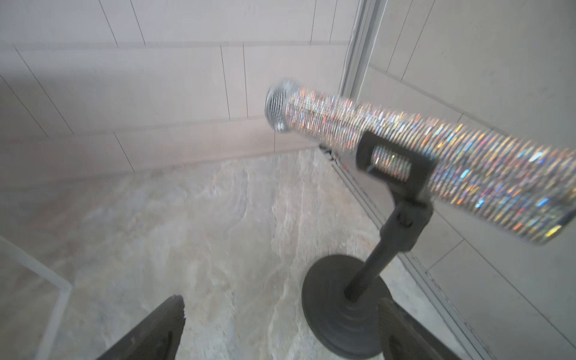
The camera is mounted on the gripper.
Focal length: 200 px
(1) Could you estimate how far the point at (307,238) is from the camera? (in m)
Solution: About 0.315 m.
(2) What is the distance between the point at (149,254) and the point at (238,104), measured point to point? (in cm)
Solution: About 28.6 cm.
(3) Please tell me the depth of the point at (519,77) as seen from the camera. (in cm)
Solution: About 18.6 cm.
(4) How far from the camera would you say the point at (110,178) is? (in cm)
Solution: About 39.0 cm.
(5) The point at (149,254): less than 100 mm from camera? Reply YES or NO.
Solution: NO.
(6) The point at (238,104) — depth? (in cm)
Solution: About 39.6 cm.
